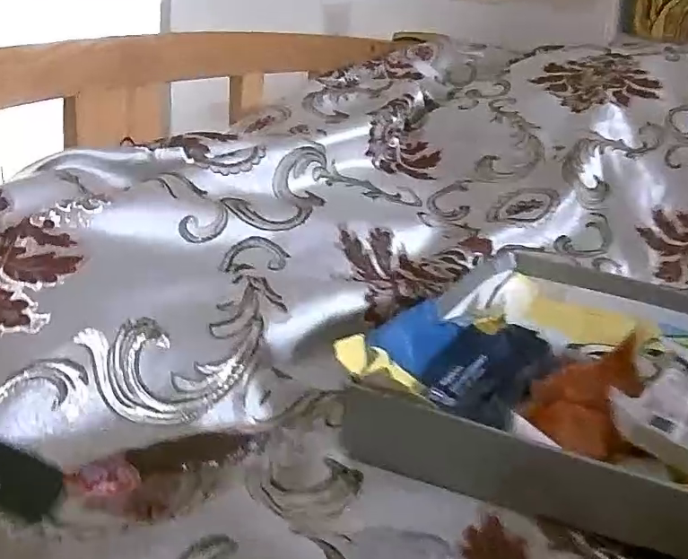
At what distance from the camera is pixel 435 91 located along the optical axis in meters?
0.90

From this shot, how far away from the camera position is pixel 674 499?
0.21m

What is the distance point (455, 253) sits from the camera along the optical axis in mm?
529

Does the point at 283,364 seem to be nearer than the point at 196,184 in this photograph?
Yes

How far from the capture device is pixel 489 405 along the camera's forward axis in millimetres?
298

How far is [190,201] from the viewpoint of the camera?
16.16 inches

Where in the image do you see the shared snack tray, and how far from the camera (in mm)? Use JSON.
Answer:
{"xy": [587, 493], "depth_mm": 232}

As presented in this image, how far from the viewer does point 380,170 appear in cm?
65.1

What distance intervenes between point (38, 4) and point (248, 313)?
1894 millimetres

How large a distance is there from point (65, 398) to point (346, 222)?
0.853 ft

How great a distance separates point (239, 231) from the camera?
422mm

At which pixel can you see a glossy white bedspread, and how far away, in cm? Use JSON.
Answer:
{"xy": [247, 278], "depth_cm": 35.9}

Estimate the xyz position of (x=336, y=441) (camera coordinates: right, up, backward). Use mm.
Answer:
(-4, -73, -296)

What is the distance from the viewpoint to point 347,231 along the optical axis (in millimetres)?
481

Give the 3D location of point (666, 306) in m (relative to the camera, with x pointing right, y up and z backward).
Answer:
(0.228, -0.012, -0.438)

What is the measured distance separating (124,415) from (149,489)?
5.6 centimetres

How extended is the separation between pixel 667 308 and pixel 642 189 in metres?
0.23

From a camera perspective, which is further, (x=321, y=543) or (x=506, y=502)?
(x=506, y=502)

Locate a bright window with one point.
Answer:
(76, 0)

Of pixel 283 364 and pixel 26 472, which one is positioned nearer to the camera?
pixel 26 472
